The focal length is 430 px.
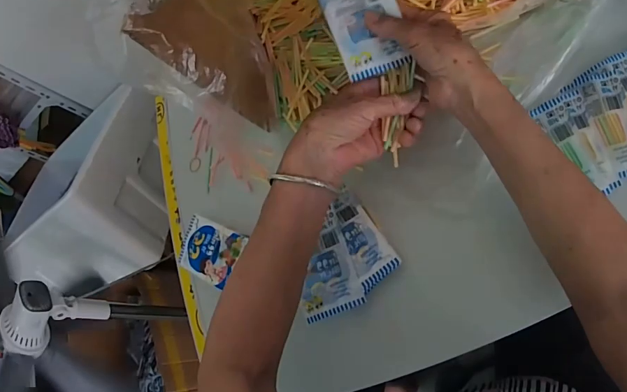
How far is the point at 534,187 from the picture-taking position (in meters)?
0.272

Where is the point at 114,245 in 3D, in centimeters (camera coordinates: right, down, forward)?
(-37.7, 9.4, 74.4)

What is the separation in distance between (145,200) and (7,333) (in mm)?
395

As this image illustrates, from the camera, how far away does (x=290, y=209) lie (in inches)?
13.75

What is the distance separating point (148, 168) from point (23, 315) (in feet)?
1.485

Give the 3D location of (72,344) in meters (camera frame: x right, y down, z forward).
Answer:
(-0.697, 0.422, 1.034)

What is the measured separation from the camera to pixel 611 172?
0.312 m

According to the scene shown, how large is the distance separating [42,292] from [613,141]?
0.709 m

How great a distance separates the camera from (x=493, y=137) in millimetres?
295

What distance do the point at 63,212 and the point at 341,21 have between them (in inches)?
25.47

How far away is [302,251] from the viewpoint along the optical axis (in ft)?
1.189

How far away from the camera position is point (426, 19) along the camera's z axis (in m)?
0.332

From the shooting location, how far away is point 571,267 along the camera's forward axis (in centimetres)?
25.8

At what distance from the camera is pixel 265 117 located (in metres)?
0.493

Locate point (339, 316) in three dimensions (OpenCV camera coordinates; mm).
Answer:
(23, 115, 400)

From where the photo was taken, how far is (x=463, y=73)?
0.980 feet
